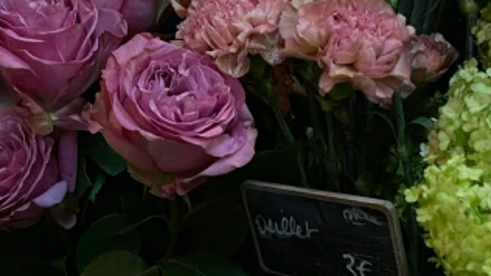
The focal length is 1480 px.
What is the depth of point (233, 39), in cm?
75.2
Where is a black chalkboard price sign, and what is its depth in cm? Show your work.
Position in the image: (328, 239)
Endpoints: (244, 205), (407, 270)
Apparent size = √((407 − 244)² + (270 − 205)²) = 175 px
Real size ≈ 9.2 cm
Depth = focal length × real size / apparent size = 1480 × 9.2 / 175 = 77.8 cm
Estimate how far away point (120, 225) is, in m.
0.86
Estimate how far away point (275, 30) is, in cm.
75.1
